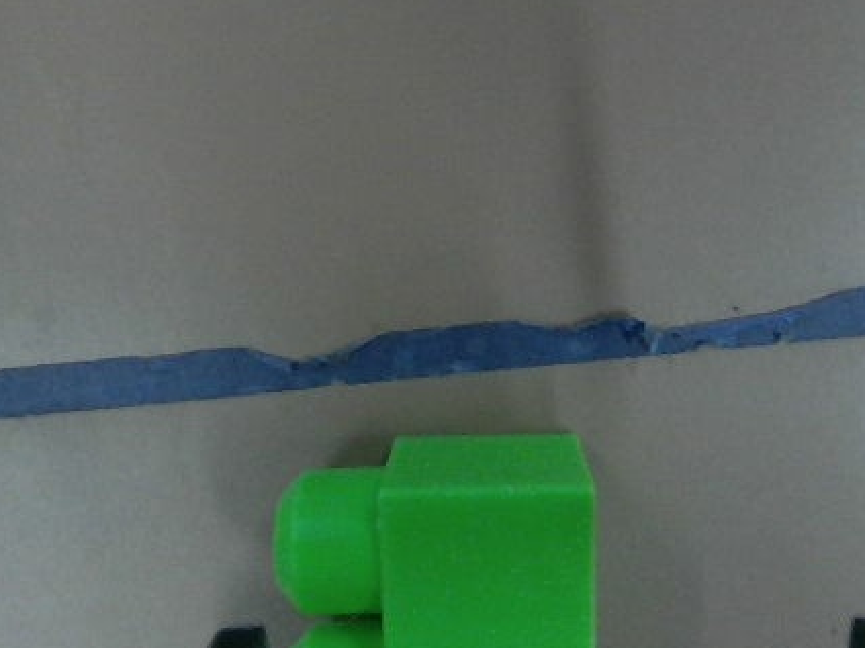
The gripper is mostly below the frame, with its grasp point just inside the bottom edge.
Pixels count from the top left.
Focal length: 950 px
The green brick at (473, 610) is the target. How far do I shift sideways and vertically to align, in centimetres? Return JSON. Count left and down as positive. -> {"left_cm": 1.3, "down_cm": -0.3}
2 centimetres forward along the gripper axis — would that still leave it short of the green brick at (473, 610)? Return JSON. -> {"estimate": false}
